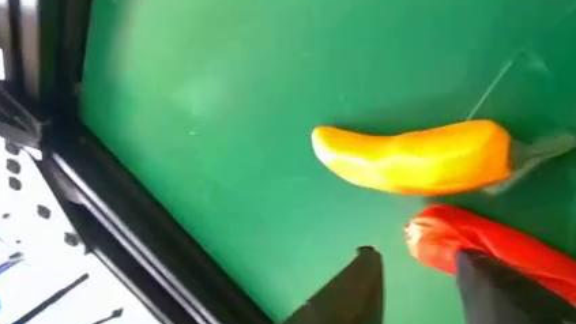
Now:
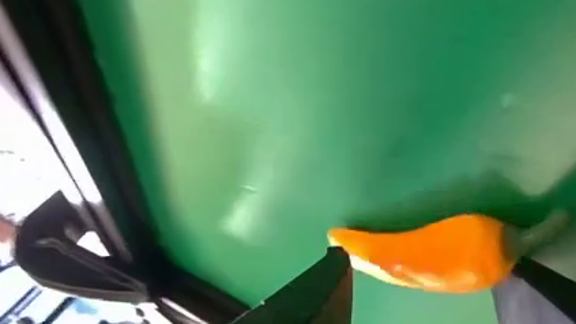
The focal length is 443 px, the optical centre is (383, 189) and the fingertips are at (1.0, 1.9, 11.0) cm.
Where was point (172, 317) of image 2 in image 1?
[54, 181]
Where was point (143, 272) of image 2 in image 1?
[44, 113]
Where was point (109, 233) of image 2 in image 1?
[25, 49]
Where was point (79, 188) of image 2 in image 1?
out of view
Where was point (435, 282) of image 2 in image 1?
[413, 182]
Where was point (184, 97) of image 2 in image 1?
out of view
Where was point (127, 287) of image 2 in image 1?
[15, 122]
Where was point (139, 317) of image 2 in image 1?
[8, 173]
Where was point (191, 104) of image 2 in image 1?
out of view
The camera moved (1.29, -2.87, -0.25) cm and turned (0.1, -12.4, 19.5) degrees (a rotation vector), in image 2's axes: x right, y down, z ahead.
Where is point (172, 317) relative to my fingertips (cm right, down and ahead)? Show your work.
Match in image 1: (54, 181)
Lens distortion: small
With the camera's turn undone = (54, 181) rotated by (-0.1, 12.4, -19.5) degrees = (196, 265)
Disparity in y = 265 - 317 = -52 px
Pixels from centre = 265 - 189 = 76 px
Depth = (focal length × move down - pixels from centre × move ahead) / disparity = (443 × (-2.87) - 76 × (-0.25)) / (-52) = (-1271.41 - (-19)) / (-52) = -1252.41 / (-52) = 24.1 cm
Right of the camera ≈ -11.6 cm
Down from the camera ≈ 7.0 cm
Offset = (right, down, depth) - fingertips = (-11.6, 7.0, 24.1) - (1.0, 1.9, 11.0) = (-12.6, 5.1, 13.1) cm
Would closing now pinch that exact spot? no
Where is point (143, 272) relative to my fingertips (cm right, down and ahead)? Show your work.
Match in image 1: (44, 113)
Lens distortion: small
With the camera's turn undone = (44, 113) rotated by (-0.1, 12.4, -19.5) degrees = (170, 211)
Disparity in y = 211 - 272 = -61 px
Pixels from centre = 211 - 189 = 22 px
Depth = (focal length × move down - pixels from centre × move ahead) / disparity = (443 × (-2.87) - 22 × (-0.25)) / (-61) = (-1271.41 - (-5.5)) / (-61) = -1265.91 / (-61) = 20.8 cm
Right of the camera = (x - centre x) × depth / focal length = (143 - 383) × 20.8 / 443 = -11.3 cm
Down from the camera = (y - centre y) × depth / focal length = (272 - 189) × 20.8 / 443 = 3.9 cm
Offset = (right, down, depth) - fingertips = (-11.3, 3.9, 20.8) - (1.0, 1.9, 11.0) = (-12.3, 2.0, 9.8) cm
Would closing now pinch that exact spot? no
